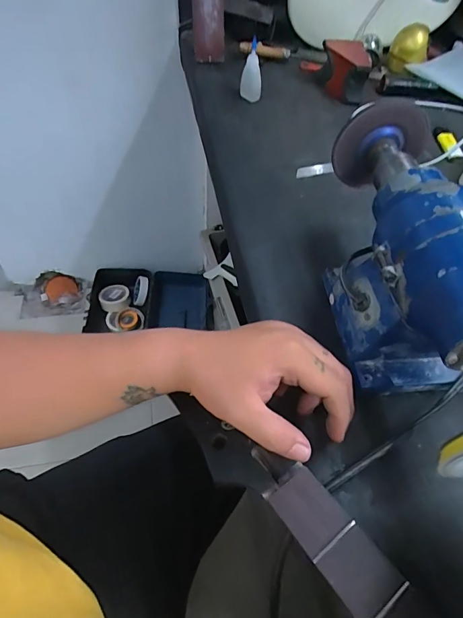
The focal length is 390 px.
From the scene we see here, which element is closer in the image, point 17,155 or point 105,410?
point 105,410

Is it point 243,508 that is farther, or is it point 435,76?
point 243,508

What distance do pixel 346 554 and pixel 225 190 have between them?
1.760 feet

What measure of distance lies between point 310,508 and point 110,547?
32.2 centimetres

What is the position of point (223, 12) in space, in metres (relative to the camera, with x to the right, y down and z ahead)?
(-0.014, -0.490, 0.649)

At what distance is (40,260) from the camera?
129.4 cm

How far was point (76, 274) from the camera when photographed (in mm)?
1309

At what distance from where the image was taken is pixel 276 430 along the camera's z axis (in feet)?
0.93

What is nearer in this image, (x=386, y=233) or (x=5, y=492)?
(x=386, y=233)

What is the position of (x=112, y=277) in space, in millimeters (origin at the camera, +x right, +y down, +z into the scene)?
(-392, -103, 1290)

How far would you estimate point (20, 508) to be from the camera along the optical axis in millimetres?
472

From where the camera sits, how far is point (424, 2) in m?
0.72

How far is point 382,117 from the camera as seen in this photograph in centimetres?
38.9

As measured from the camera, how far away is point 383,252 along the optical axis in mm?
314

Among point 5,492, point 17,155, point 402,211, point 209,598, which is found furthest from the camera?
point 17,155

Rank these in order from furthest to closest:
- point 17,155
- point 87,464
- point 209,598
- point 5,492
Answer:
point 17,155
point 209,598
point 87,464
point 5,492

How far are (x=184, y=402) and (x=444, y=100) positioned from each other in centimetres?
65.6

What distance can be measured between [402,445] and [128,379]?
23.1 cm

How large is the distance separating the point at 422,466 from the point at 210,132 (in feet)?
1.93

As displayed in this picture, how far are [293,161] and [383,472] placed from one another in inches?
16.70

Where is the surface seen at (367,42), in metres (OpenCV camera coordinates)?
(0.238, -0.465, 0.685)

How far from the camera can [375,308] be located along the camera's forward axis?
0.34 metres

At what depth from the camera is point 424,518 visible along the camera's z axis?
0.30m
